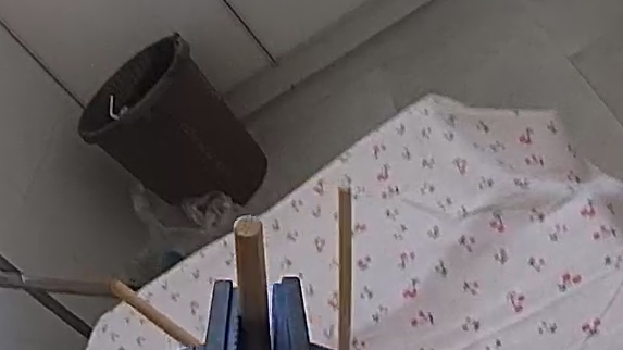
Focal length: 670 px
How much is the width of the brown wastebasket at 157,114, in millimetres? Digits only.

213

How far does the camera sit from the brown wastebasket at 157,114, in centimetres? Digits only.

112.3

